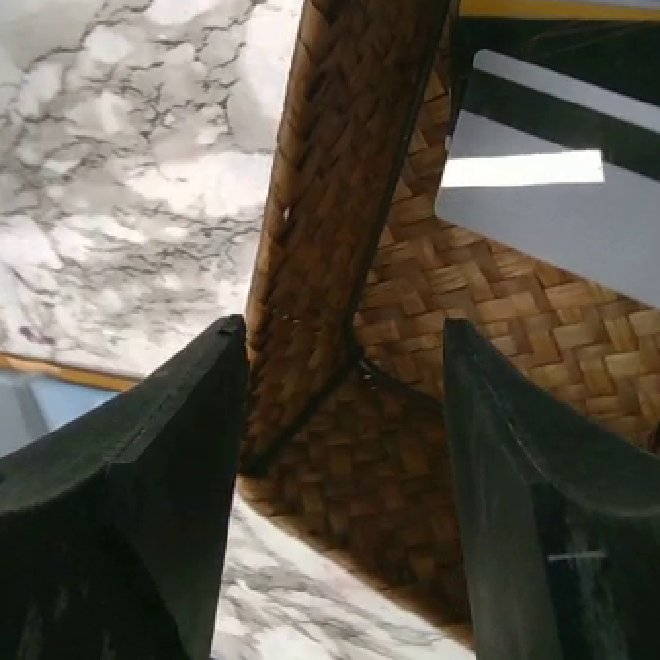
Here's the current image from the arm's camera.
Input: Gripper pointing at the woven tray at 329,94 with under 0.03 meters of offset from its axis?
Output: Yes.
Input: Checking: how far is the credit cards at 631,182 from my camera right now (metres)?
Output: Approximately 0.205 meters.
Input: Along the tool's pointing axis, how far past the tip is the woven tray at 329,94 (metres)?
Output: That'd be 0.053 meters.
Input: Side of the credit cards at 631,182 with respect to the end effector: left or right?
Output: For the credit cards at 631,182, it's right.
